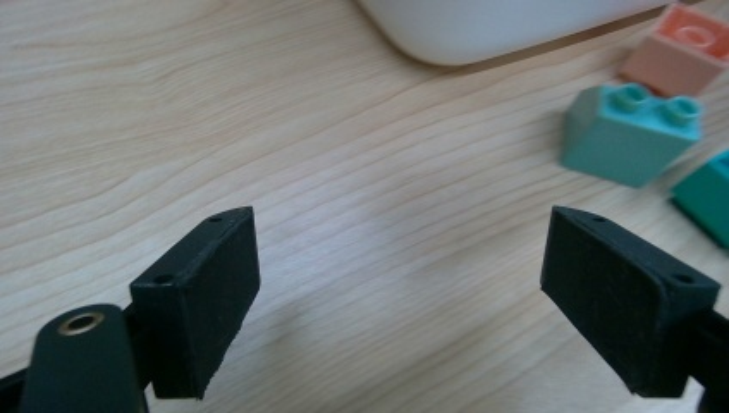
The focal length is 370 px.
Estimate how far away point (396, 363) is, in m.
0.110
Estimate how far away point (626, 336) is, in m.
0.062
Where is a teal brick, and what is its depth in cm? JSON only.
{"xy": [631, 129], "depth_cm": 12.4}
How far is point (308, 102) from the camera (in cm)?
16.0
